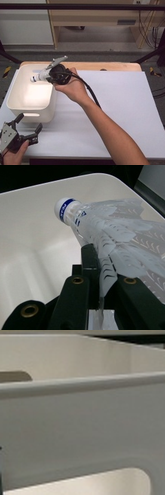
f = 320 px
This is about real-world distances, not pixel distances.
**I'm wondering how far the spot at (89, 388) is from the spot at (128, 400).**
16 mm

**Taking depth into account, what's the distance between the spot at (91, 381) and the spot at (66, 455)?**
28 mm

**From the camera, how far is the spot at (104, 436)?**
118 mm

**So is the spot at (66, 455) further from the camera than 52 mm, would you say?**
yes

